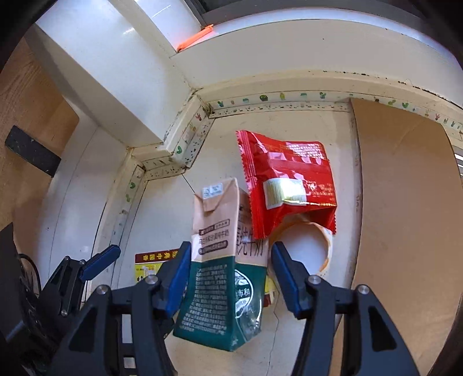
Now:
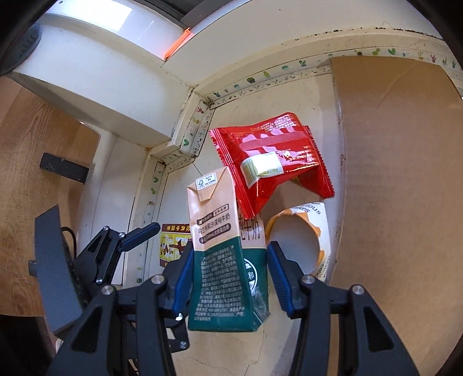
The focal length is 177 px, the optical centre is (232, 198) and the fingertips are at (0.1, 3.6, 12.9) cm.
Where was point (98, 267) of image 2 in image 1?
[62, 299]
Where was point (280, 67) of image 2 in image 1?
[299, 93]
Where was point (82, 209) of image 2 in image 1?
[46, 208]
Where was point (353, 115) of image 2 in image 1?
[370, 159]
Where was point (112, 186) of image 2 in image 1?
[82, 185]
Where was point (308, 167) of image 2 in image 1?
[329, 205]
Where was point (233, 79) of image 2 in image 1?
[244, 92]
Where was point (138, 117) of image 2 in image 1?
[133, 108]
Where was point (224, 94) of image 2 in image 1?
[228, 105]
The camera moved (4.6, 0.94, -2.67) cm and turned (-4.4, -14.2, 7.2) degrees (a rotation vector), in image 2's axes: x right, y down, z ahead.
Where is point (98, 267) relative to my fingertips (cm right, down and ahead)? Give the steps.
Match in image 1: (62, 299)
Lens distortion: too large to triangulate
Estimated depth ≈ 13.7 cm
Right of the camera ≈ -14.1 cm
Down from the camera ≈ 7.3 cm
Offset = (right, down, depth) - fingertips = (-14.1, 7.3, 13.7) - (0.1, 3.6, 12.9) = (-14.2, 3.7, 0.8) cm
Between the fingers? no
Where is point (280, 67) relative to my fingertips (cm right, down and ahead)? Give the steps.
Match in image 1: (299, 93)
Lens distortion: large, but it mostly cancels out here
Corrected for the turn = (299, 93) rotated by (4.4, 14.2, -7.2) degrees = (343, 45)
Shift in x = 343 - 280 = 63 px
Pixels from centre = 343 - 232 = 111 px
Depth = (focal length · move right - pixels from centre · move ahead) / shift = (177 · 4.6 - 111 · (-2.67)) / 63 = (814.2 - (-296.37)) / 63 = 1110.57 / 63 = 17.6 cm
Right of the camera ≈ 6.2 cm
Down from the camera ≈ -16.9 cm
Offset = (right, down, depth) - fingertips = (6.2, -16.9, 17.6) - (0.1, 3.6, 12.9) = (6.1, -20.5, 4.7) cm
Between the fingers? no
